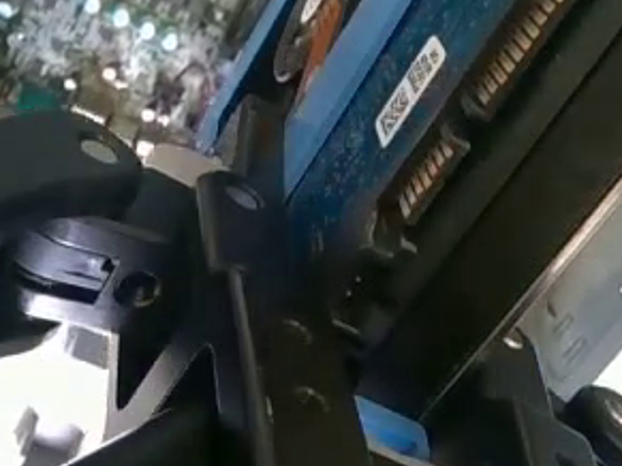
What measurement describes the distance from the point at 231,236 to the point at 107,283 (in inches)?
0.73

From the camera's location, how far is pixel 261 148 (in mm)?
146

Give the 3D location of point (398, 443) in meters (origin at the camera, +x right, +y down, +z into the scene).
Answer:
(0.012, 0.028, 0.112)

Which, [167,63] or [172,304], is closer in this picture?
[172,304]

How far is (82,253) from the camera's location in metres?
0.11

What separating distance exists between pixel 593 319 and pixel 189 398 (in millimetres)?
333

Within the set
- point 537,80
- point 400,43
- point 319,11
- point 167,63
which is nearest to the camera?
point 537,80

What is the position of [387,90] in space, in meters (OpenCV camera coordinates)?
(0.011, -0.020, 0.119)

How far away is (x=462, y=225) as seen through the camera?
0.10 metres

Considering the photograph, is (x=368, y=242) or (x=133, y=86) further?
(x=133, y=86)

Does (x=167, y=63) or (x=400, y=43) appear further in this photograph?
(x=167, y=63)

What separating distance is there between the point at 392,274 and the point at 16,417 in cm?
55.3

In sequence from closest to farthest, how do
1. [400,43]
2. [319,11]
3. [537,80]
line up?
[537,80] < [400,43] < [319,11]

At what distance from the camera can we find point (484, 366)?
0.375 feet

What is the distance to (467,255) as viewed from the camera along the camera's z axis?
105mm

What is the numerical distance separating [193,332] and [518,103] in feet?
0.15

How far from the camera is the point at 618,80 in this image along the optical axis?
0.09 m

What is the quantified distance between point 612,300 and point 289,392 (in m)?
0.33

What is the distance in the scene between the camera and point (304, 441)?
0.08 metres

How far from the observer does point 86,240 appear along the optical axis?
0.348 feet

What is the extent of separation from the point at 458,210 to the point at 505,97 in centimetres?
1.5

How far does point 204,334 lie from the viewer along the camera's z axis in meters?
0.10

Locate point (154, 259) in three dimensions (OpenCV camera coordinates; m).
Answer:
(-0.021, 0.004, 0.113)
